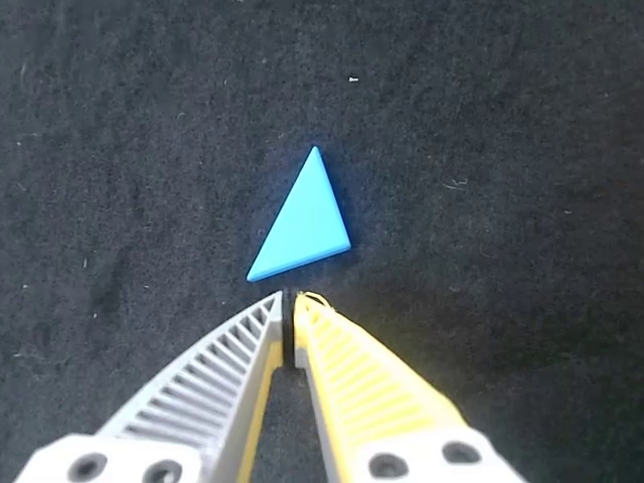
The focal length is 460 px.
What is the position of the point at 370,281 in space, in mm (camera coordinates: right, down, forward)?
(18, 14, 141)

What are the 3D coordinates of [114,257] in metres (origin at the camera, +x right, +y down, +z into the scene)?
(-0.067, 0.007, 0.157)

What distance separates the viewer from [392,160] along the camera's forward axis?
145mm

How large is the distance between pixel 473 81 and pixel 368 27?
0.129 feet

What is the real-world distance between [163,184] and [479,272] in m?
0.11

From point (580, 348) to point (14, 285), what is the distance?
0.603 feet

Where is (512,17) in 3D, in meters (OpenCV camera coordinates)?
(0.064, -0.069, 0.146)

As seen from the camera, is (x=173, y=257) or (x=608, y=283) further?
(x=173, y=257)

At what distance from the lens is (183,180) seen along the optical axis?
0.516 ft

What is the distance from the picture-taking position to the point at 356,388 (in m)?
0.09

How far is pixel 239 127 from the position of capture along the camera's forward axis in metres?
0.16

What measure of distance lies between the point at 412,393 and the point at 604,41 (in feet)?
0.41

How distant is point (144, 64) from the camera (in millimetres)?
168

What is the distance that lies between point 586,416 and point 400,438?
79 mm

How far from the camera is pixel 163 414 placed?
0.279 feet

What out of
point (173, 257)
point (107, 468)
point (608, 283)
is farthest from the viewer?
point (173, 257)

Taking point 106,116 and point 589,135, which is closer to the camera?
point 589,135

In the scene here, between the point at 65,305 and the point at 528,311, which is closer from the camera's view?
the point at 528,311

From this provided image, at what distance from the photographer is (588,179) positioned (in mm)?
134

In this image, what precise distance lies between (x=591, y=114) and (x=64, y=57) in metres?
0.18

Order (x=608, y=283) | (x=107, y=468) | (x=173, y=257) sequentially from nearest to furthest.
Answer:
(x=107, y=468) < (x=608, y=283) < (x=173, y=257)

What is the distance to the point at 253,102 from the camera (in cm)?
15.7

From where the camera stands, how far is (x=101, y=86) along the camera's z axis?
169mm
